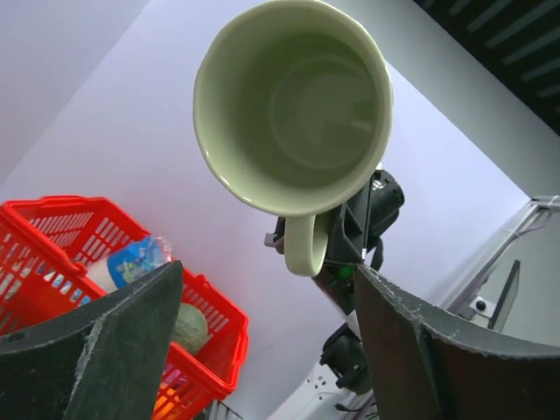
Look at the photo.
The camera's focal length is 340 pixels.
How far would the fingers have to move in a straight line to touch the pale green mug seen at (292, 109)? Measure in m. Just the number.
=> 0.115
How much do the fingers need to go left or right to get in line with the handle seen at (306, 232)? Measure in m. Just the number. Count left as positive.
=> -0.019
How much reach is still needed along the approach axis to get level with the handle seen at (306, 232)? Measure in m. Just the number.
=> 0.026
